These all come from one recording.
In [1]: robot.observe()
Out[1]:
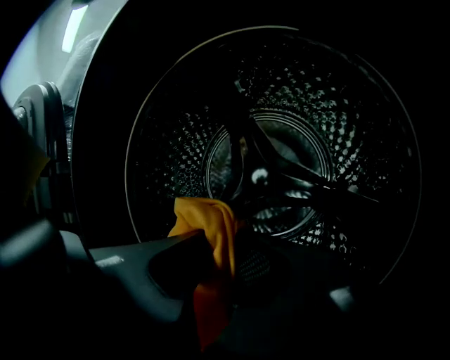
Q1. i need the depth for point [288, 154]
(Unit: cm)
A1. 34.1 centimeters

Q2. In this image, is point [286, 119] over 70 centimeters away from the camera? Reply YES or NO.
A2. NO

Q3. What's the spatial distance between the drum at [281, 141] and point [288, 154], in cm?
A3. 5.6 centimeters

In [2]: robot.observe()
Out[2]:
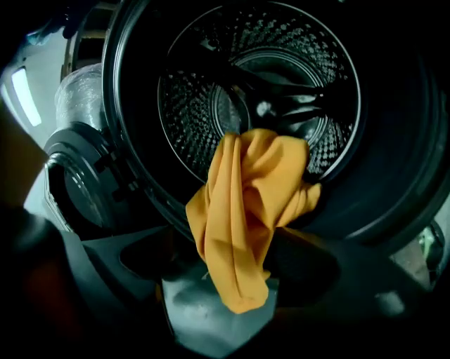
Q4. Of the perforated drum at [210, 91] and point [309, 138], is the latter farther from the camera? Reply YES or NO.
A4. NO

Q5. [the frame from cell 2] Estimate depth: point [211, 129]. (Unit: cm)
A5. 49.2 centimeters

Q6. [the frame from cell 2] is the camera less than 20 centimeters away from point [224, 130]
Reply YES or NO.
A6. NO

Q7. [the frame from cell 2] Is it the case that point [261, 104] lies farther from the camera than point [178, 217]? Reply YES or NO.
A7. YES

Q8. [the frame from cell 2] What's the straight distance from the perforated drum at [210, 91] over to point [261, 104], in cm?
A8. 23.9 centimeters

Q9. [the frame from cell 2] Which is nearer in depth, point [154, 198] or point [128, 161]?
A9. Point [128, 161]

